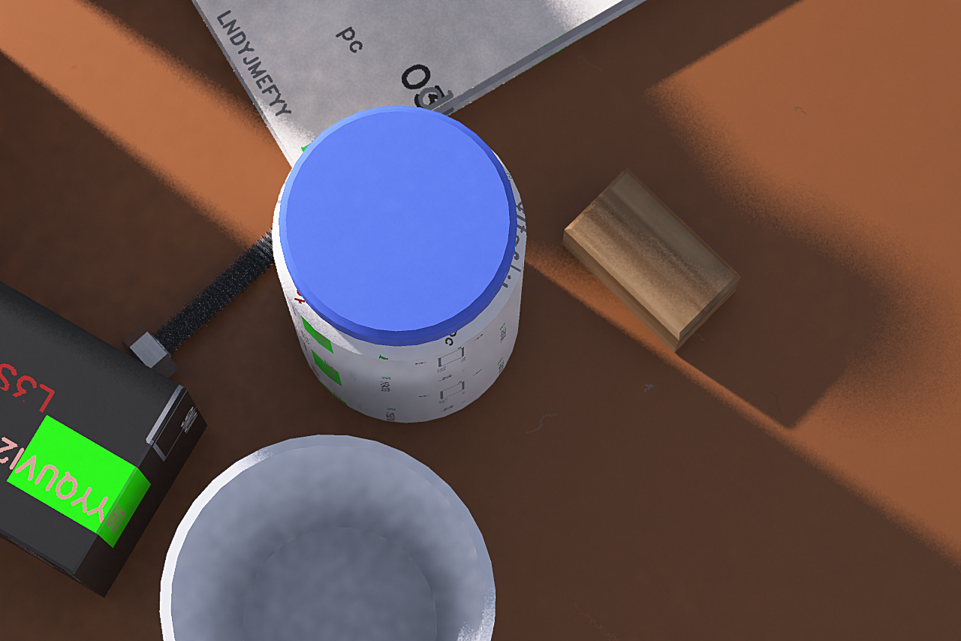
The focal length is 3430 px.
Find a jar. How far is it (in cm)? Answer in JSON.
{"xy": [402, 262], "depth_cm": 88.9}
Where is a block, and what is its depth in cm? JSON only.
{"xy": [650, 260], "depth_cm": 101.6}
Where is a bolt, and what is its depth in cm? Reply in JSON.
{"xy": [200, 310], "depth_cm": 102.8}
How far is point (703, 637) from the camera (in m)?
1.026
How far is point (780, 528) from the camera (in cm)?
103.1
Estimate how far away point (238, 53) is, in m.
1.034
